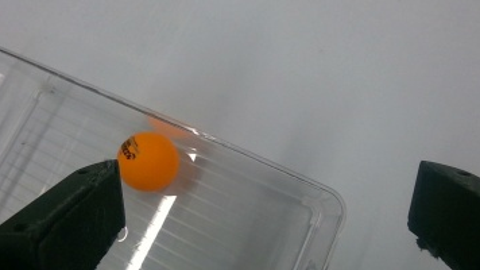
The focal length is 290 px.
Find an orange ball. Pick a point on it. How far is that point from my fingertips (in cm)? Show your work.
Where the fingertips would meet: at (265, 170), depth ≈ 11.4 cm
Orange ball: at (147, 154), depth ≈ 18.3 cm
Ahead = object depth - fingertip depth = 18.3 - 11.4 = 6.9 cm
Right of the fingertips ≈ -6.7 cm
Down from the fingertips ≈ -0.5 cm
Straight-line distance = √(ahead² + right² + down²) = √(6.9² + (-6.7)² + (-0.5)²) = 9.6 cm
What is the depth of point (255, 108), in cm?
22.4
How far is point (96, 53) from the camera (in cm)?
25.6
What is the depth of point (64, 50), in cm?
26.1
